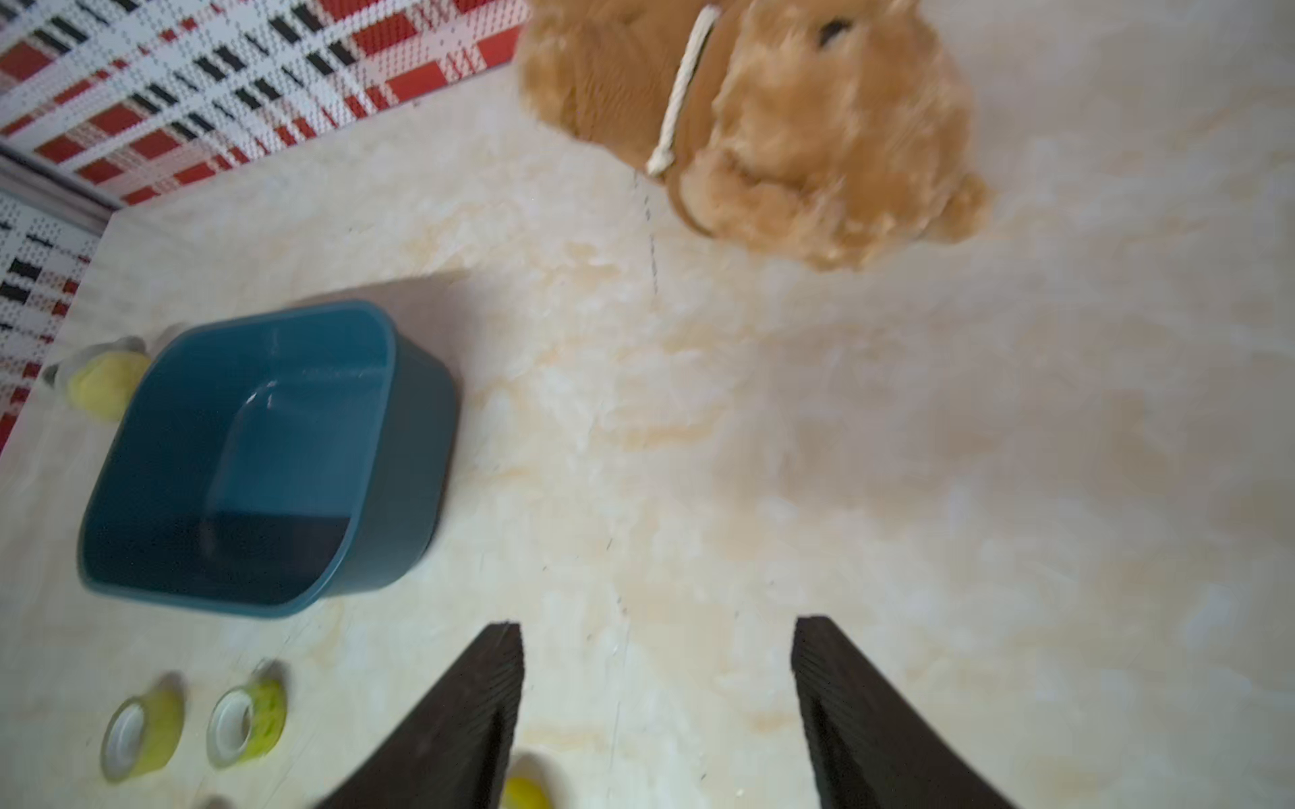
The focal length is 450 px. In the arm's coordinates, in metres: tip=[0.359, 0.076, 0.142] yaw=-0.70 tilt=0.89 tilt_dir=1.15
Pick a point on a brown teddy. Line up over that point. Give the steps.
Brown teddy: pixel (820, 166)
Spot straight below the gripper: (745, 624)
Offset right in the image ~ 0.053 m
Offset up in the image ~ 0.148 m
Image right, in the arm's axes = (cos(yaw), sin(yaw)) = (cos(-0.70), sin(-0.70)) = (0.765, -0.644)
Image up, in the arm's axes = (-sin(yaw), cos(yaw)) = (0.644, 0.765)
Move = offset right * image right + offset up * image up = 0.053 * (0.765, -0.644) + 0.148 * (0.644, 0.765) = (0.136, 0.079) m
New position = tip + move = (0.359, 0.076) + (0.136, 0.079) = (0.495, 0.155) m
Distance to move = sqrt(0.136**2 + 0.079**2) = 0.157 m
Lined up before moving (within 0.02 m)? 0.157 >= 0.02, so no
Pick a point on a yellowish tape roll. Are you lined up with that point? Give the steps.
Yellowish tape roll: pixel (141, 737)
Spot straight below the gripper: (745, 624)
Offset right in the image ~ -0.386 m
Offset up in the image ~ -0.071 m
Image right, in the arm's axes = (cos(yaw), sin(yaw)) = (cos(-0.70), sin(-0.70)) = (0.765, -0.644)
Image up, in the arm's axes = (-sin(yaw), cos(yaw)) = (0.644, 0.765)
Move = offset right * image right + offset up * image up = -0.386 * (0.765, -0.644) + (-0.071) * (0.644, 0.765) = (-0.341, 0.194) m
New position = tip + move = (0.359, 0.076) + (-0.341, 0.194) = (0.018, 0.270) m
Distance to move = sqrt((-0.341)**2 + 0.194**2) = 0.392 m
Lined up (within 0.02 m)? 0.392 >= 0.02, so no
